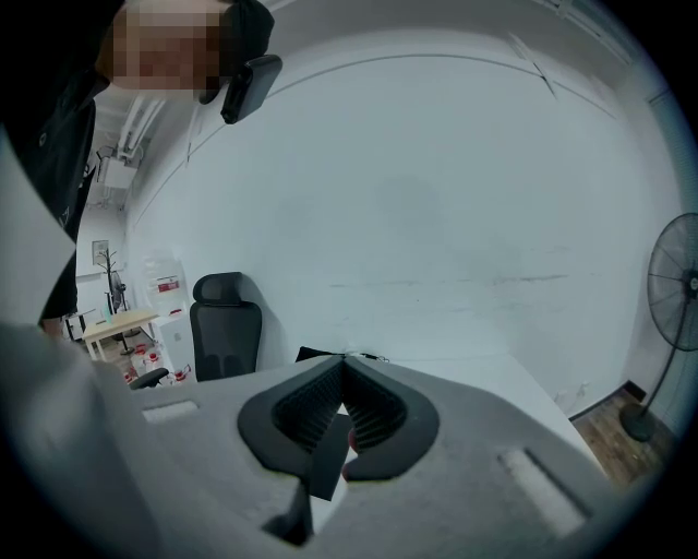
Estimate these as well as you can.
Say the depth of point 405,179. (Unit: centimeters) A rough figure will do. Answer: ~51 centimeters
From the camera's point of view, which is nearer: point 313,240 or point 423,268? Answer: point 423,268
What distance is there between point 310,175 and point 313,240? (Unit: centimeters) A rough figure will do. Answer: ~28 centimeters
